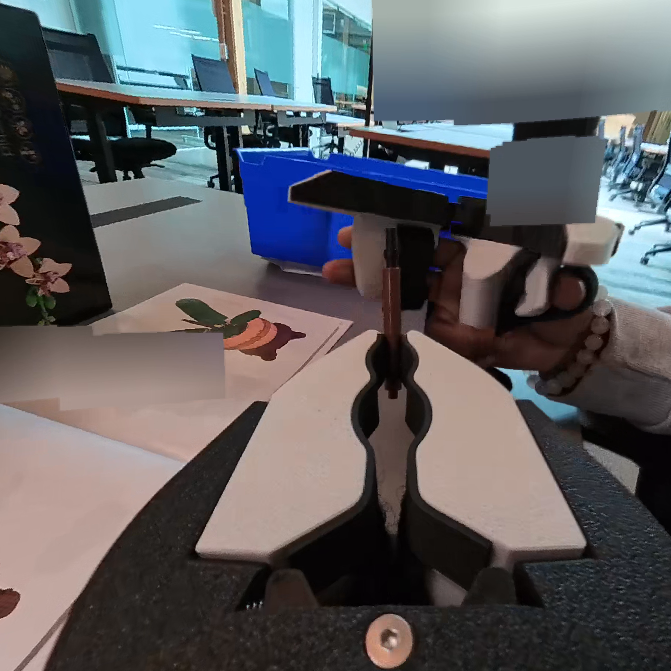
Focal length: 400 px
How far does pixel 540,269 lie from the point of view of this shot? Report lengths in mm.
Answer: Roughly 176 millimetres from the viewpoint.
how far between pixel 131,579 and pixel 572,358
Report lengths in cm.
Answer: My estimate is 25.5 centimetres.
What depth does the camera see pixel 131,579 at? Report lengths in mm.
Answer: About 63 millimetres.
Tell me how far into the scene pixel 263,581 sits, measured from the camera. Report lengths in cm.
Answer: 6.1 centimetres or so.
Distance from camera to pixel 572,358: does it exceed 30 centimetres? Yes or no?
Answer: no
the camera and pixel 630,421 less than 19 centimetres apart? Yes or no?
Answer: no
